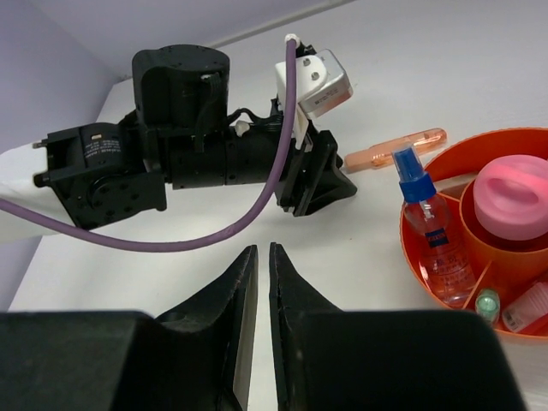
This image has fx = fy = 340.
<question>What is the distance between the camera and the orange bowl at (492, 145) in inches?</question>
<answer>Depth: 10.1 inches.</answer>
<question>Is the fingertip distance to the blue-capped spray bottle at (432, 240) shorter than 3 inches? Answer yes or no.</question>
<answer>No.</answer>
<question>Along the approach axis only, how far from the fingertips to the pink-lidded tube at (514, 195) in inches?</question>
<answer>Roughly 1.3 inches ahead of the tips.</answer>
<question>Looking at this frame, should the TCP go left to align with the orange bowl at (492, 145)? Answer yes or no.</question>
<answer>No.</answer>
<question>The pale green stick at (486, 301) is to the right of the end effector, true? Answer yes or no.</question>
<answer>Yes.</answer>
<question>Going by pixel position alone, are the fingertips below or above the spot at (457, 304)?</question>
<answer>The fingertips appear above the spot at (457, 304) in the photo.</answer>
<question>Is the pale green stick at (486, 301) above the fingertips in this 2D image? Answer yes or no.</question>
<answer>No.</answer>
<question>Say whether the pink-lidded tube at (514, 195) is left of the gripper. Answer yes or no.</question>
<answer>No.</answer>
